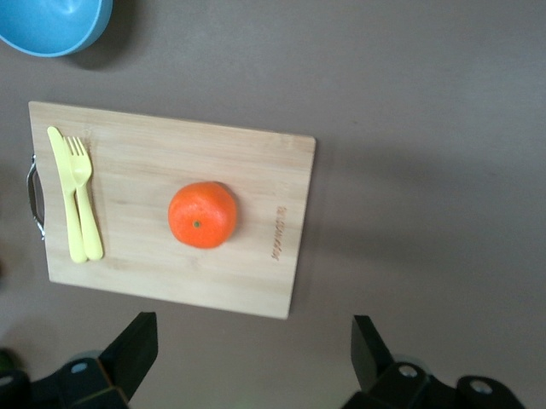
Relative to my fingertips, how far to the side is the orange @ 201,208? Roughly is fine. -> Left 7 centimetres
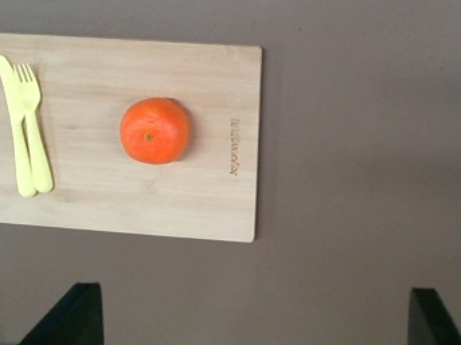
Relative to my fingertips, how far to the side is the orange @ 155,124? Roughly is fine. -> Left 13 centimetres
